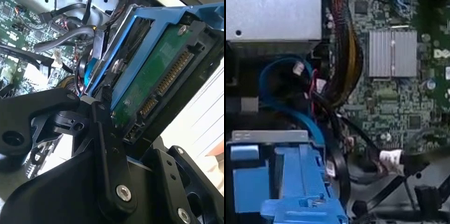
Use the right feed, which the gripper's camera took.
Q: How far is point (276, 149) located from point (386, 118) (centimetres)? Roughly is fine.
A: 17 centimetres
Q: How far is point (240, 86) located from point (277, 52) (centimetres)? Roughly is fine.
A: 5 centimetres
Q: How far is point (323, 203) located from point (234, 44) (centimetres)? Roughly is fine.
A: 12 centimetres
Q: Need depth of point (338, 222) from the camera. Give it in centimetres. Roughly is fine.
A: 12 centimetres
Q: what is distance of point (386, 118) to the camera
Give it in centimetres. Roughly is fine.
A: 38 centimetres
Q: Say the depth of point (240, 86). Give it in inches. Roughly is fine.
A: 11 inches
